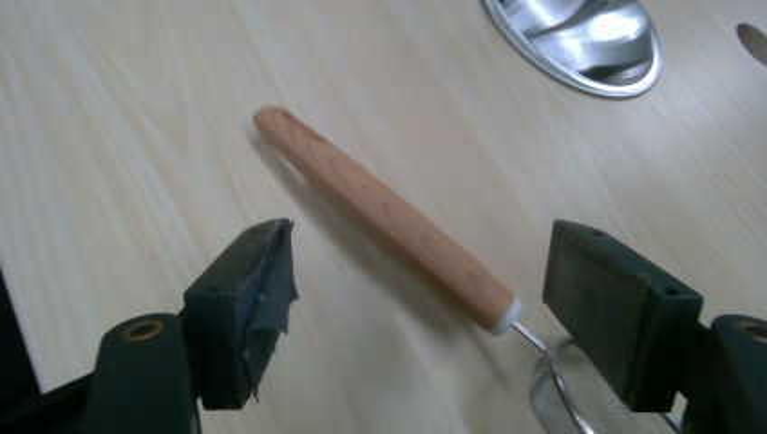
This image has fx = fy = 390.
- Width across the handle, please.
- 16 mm
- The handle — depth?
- 136 mm
